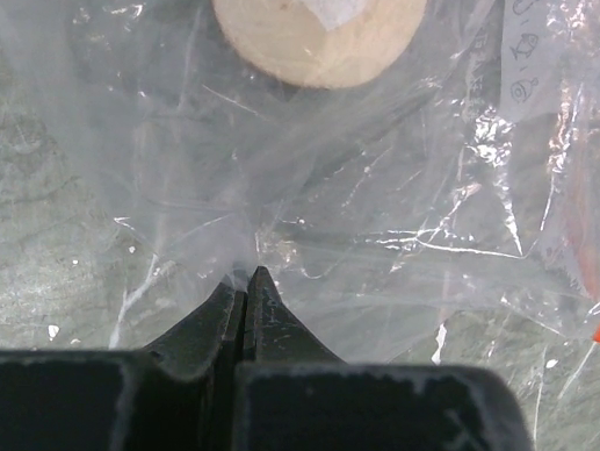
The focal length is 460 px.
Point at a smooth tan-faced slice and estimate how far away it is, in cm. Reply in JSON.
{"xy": [322, 13], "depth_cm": 14.7}
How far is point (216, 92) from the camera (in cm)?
17.9
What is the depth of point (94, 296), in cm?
19.3
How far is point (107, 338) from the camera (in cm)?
20.1
